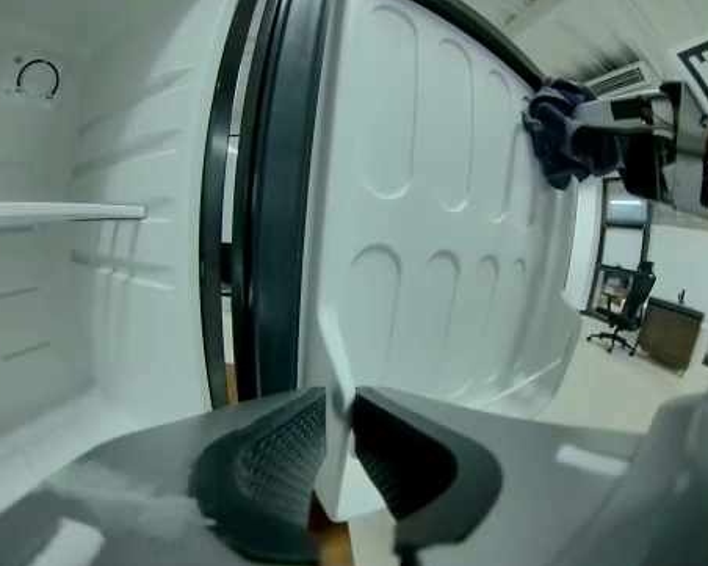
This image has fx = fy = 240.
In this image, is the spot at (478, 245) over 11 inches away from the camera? no
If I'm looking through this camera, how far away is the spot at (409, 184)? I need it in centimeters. 14.9 centimeters
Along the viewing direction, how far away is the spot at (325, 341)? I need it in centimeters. 12.8 centimeters
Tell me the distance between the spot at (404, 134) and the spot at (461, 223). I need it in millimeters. 83 millimeters
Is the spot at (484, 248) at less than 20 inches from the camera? yes
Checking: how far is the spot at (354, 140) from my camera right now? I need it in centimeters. 12.5 centimeters
